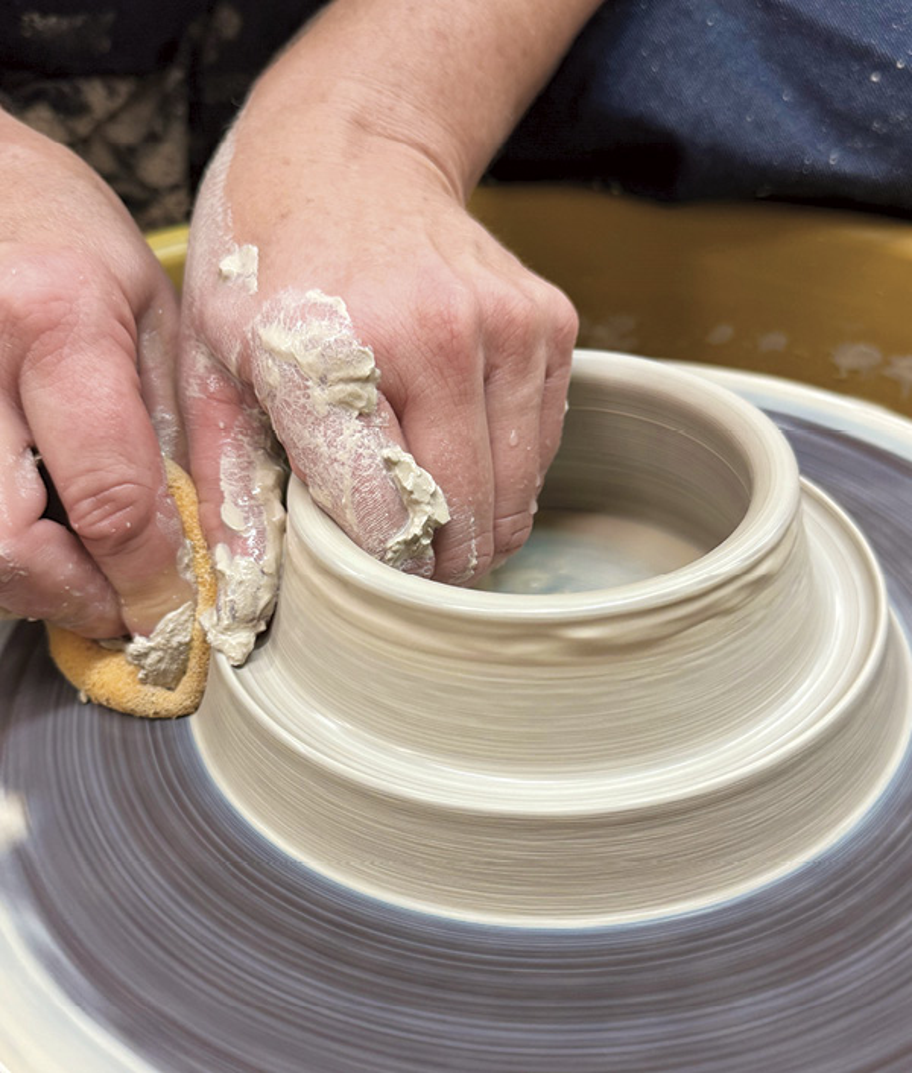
What's the front-to-back distance from the clay pot rim at (622,598) to the yellow sponge at (114,664), relative to the camera?
[A] 6.9 cm
[B] 3.3 cm
-> [A] 6.9 cm
Need the farther of pixel (601,474) and pixel (599,79) from the camera.
[A] pixel (601,474)
[B] pixel (599,79)
-> [B] pixel (599,79)
How far is it from the yellow sponge at (114,664) over to the clay pot rim at (622,598)?
[A] 14.6 cm
[B] 9.6 cm
[C] 22.1 cm
-> [A] 14.6 cm
Has pixel (513,67) got more than 100 cm of space between it and the camera?
[A] No
[B] Yes
-> [A] No
I want to know how far pixel (601,474) is from pixel (599,79).
[A] 16.0 cm
[B] 27.6 cm
-> [A] 16.0 cm
Depth reading at pixel (268,540)?
[A] 23.1 cm
[B] 42.4 cm
[C] 78.1 cm
-> [B] 42.4 cm
Pixel (513,67) from pixel (268,540), distance?
[A] 53.3 cm
[B] 19.0 cm
[C] 89.3 cm
[D] 31.8 cm
-> [B] 19.0 cm
